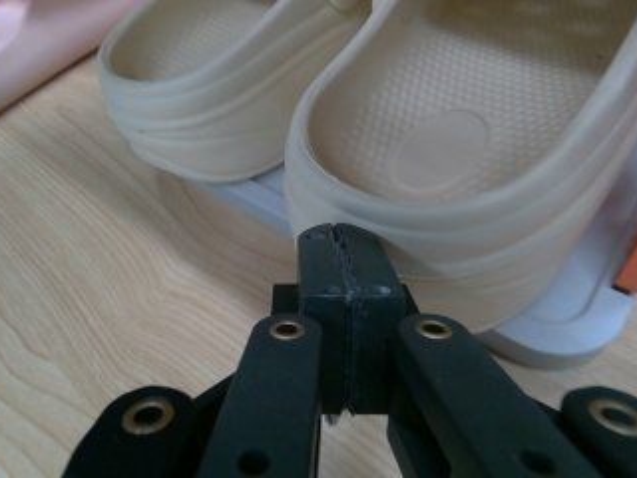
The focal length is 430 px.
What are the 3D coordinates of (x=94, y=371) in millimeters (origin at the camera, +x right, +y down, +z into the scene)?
(-83, 49, 157)

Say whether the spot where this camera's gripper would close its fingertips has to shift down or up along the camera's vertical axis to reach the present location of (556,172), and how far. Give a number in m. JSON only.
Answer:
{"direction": "up", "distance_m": 0.021}

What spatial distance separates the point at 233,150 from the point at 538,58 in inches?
4.52

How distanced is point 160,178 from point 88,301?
0.069m

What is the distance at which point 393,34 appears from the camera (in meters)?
0.144

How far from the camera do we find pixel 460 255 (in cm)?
10.4

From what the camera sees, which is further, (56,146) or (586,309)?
(56,146)

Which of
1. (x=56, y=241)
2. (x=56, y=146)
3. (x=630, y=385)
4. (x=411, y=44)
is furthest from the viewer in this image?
(x=56, y=146)

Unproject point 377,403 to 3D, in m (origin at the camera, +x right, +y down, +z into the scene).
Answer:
(0.011, 0.031, 0.082)

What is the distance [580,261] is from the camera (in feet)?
0.454

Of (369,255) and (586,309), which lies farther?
(586,309)

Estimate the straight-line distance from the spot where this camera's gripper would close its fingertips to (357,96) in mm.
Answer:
57

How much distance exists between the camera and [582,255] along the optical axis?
0.457ft

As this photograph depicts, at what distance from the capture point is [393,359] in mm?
77

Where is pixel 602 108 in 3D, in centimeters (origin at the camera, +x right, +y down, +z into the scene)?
(6.6, -3.0, 10.3)

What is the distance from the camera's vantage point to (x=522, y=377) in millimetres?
133

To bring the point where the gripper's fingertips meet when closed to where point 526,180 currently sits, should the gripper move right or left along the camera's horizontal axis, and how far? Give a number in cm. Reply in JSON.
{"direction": "right", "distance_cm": 4.2}

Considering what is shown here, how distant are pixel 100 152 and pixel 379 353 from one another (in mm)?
213

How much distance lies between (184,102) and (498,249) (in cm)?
11.2

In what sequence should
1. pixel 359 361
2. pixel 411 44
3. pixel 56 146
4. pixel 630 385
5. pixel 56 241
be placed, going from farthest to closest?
pixel 56 146
pixel 56 241
pixel 411 44
pixel 630 385
pixel 359 361

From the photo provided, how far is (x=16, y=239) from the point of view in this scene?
0.204m

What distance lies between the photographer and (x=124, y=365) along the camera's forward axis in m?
0.156

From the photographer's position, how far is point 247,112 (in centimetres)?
16.0

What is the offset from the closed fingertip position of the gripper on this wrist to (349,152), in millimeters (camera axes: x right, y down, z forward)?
(5, -33, 19)

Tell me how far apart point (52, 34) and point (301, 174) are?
271 millimetres

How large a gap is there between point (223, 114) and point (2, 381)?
133 millimetres

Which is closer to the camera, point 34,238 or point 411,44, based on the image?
point 411,44
